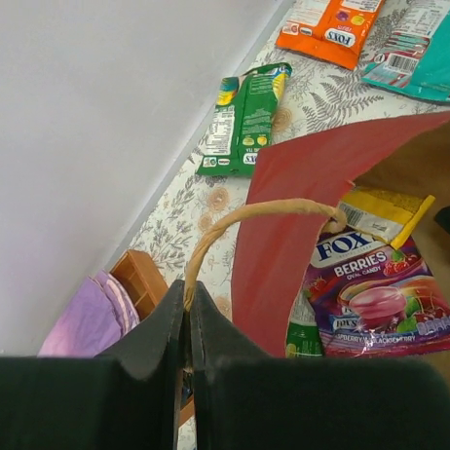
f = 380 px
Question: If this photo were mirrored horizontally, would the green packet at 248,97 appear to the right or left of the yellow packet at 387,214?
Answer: right

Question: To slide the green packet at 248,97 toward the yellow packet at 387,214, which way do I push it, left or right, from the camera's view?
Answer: right

